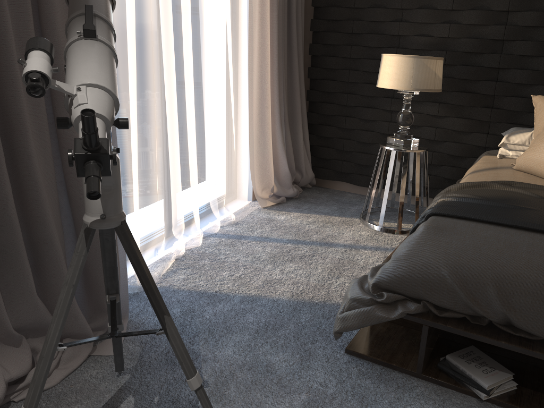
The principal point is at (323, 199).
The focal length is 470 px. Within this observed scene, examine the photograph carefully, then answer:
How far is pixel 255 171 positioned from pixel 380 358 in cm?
211

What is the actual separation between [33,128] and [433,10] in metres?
2.97

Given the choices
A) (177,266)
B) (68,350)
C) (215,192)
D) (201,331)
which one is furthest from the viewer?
(215,192)

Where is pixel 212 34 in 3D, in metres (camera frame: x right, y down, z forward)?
(-0.67, -1.00, 2.82)

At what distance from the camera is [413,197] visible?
4.10m

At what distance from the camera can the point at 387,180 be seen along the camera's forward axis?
132 inches

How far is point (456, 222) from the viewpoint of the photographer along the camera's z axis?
6.35ft

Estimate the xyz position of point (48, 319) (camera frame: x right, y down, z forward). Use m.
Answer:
(-0.99, 0.43, 1.69)

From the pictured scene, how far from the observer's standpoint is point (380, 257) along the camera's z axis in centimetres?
296

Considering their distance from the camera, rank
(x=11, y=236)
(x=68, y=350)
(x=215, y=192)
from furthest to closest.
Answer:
(x=215, y=192), (x=68, y=350), (x=11, y=236)

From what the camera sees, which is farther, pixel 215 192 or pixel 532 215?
pixel 215 192

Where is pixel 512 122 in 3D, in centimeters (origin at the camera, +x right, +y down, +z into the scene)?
(144, -59, 356)

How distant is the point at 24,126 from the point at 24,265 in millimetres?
465

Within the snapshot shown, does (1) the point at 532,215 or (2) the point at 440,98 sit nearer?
(1) the point at 532,215

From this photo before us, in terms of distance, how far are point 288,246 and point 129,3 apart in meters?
1.64

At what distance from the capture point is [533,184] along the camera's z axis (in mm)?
2328

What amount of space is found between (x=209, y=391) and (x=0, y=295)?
77cm

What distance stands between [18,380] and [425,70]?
8.93 feet

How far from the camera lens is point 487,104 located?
3609 millimetres

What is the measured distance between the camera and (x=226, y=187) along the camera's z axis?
3.37m

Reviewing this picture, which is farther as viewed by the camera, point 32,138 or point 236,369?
point 236,369

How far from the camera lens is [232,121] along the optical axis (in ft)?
10.5

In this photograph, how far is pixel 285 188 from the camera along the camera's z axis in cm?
392
